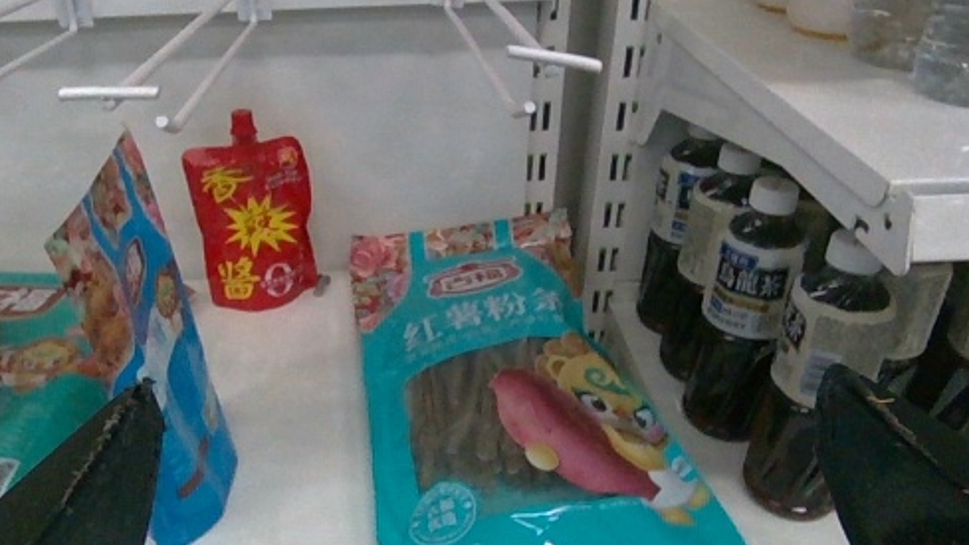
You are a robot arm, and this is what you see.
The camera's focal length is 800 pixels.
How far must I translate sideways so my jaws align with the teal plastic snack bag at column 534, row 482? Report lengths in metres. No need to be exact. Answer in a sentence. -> I need to move sideways to line up with the teal plastic snack bag at column 534, row 482, and the move is 0.07 m right.
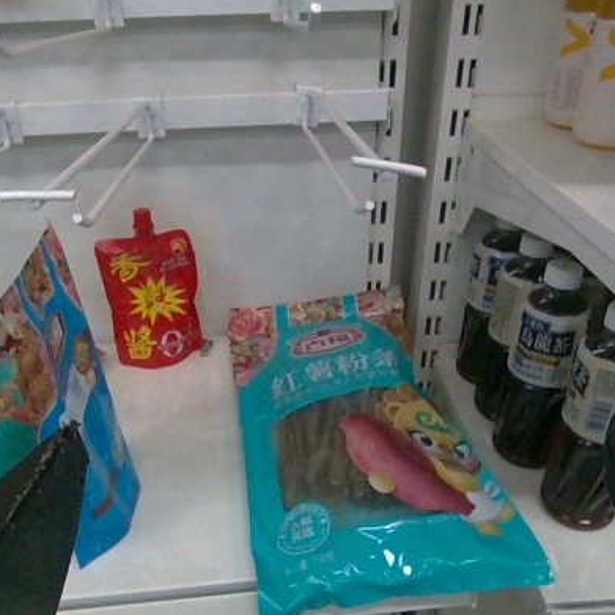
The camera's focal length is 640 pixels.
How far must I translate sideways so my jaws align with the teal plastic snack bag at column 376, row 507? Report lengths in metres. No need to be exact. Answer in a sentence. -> I need to move sideways to line up with the teal plastic snack bag at column 376, row 507, and the move is 0.06 m right.
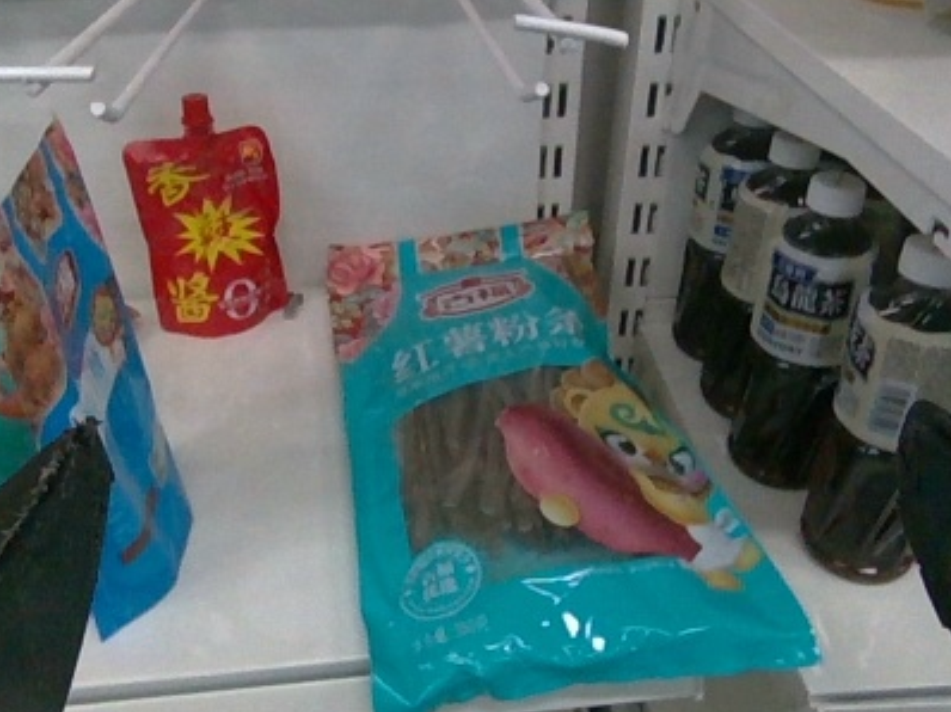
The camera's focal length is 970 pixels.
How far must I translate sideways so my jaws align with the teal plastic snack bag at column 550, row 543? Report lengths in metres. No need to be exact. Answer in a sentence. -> I need to move sideways to line up with the teal plastic snack bag at column 550, row 543, and the move is 0.06 m right.
